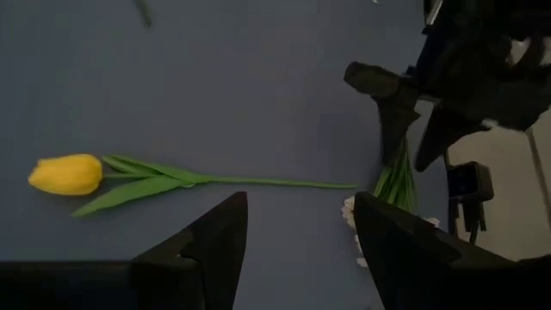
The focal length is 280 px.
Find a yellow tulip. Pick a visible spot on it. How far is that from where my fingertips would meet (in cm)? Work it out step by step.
Where the fingertips would meet: at (303, 206), depth: about 11.0 cm
Yellow tulip: at (66, 175), depth: about 21.9 cm
Forward = object depth - fingertip depth = 21.9 - 11.0 = 10.9 cm
Right of the fingertips: about -17.7 cm
Down from the fingertips: about -0.5 cm
Straight-line distance = sqrt(forward^2 + right^2 + down^2) = sqrt(10.9^2 + (-17.7)^2 + (-0.5)^2) = 20.8 cm
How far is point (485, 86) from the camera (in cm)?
21.3
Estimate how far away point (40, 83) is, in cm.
26.7
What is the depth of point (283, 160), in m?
0.324
